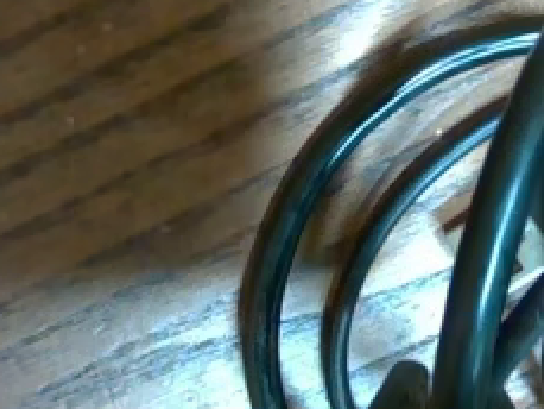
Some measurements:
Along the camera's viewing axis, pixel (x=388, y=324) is 4.6 inches out.
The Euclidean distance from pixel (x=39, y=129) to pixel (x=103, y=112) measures 0.3 inches.
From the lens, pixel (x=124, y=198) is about 4.2 inches away.
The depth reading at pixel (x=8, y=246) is 4.2 inches.
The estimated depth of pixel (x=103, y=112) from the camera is 4.0 inches.
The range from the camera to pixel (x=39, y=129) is 4.0 inches.
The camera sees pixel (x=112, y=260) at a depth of 4.3 inches.
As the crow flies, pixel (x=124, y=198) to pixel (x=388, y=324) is 1.7 inches.
